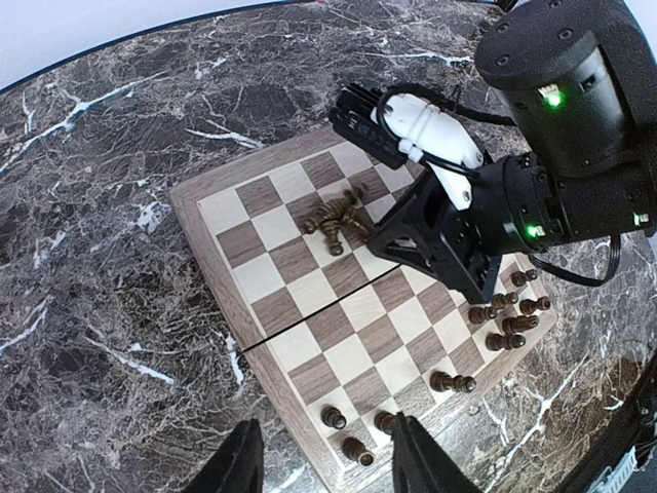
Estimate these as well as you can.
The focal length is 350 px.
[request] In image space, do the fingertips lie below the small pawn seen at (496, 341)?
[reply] Yes.
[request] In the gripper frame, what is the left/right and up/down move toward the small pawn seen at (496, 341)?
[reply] Move the gripper 0.153 meters to the right and 0.101 meters down.
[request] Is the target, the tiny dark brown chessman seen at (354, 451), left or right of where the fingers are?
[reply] right
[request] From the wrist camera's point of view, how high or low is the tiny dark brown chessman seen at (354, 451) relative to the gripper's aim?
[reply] Go 0.142 meters down.
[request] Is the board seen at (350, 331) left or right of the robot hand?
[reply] Hmm, right.
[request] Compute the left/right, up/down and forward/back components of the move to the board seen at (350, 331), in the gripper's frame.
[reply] In the end effector's own frame, reaching the board seen at (350, 331) takes a move of 0.020 meters to the right, 0.080 meters down and 0.155 meters forward.
